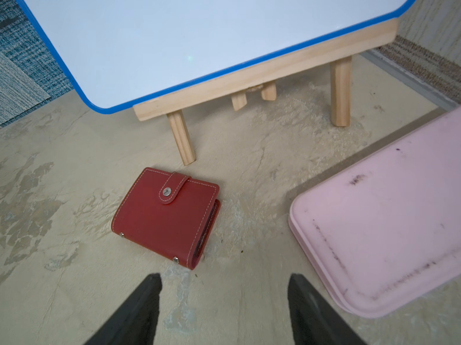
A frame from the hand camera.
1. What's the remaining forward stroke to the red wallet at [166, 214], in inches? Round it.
4 in or so.
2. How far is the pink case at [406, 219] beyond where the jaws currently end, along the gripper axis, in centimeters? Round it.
5 cm more.
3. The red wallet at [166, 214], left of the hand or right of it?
Left.
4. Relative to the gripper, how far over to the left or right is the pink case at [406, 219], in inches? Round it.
I'd say 5 in right.
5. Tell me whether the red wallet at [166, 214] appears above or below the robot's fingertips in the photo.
In the photo, the red wallet at [166, 214] is above the robot's fingertips.
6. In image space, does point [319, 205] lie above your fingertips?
Yes.
